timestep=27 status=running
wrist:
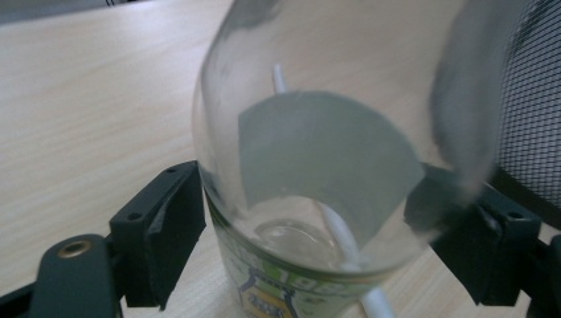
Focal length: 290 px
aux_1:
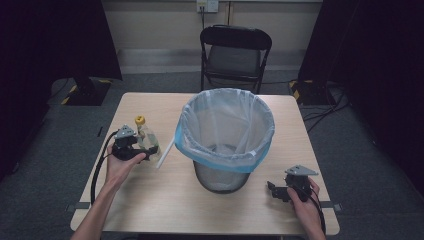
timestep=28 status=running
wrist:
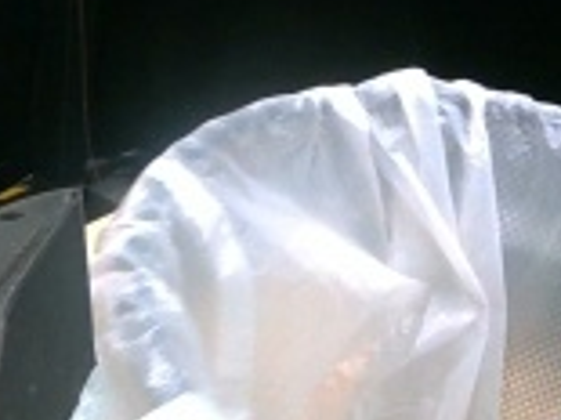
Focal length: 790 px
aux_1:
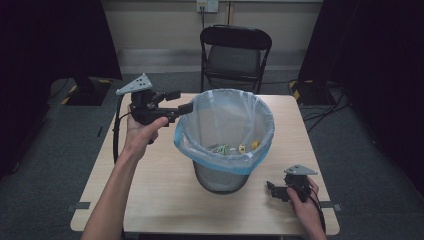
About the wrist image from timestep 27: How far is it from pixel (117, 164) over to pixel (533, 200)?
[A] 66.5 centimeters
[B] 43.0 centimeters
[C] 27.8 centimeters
C
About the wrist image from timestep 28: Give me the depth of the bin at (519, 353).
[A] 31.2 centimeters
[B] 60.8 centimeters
A
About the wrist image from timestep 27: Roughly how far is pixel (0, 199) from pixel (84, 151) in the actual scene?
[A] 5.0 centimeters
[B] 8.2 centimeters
A
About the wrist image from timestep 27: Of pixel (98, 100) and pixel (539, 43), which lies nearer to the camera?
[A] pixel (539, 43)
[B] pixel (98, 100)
A
